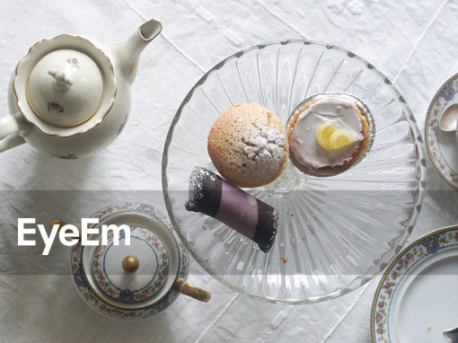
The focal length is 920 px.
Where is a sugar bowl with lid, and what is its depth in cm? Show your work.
Pixel: (133, 265)
Opposite edges: (79, 242), (208, 299)
Size in pixels = sqrt((208 - 79)^2 + (299 - 242)^2) = 141 px
Actual size ≈ 13.9 cm
Distance from the camera = focal length * actual size / size in pixels = 920 * 13.9 / 141 = 90.7 cm
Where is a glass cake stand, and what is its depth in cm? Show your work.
Pixel: (305, 204)
Opposite edges: (257, 47), (339, 294)
Size in pixels = sqrt((339 - 257)^2 + (294 - 47)^2) = 260 px
Actual size ≈ 25.0 cm
Distance from the camera = focal length * actual size / size in pixels = 920 * 25.0 / 260 = 88.5 cm
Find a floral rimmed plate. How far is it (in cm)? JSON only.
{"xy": [442, 306], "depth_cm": 96.3}
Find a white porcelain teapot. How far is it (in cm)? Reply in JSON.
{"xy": [68, 95], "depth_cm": 81.1}
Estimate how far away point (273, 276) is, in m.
0.88
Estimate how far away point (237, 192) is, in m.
0.83
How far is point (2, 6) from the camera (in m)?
0.96
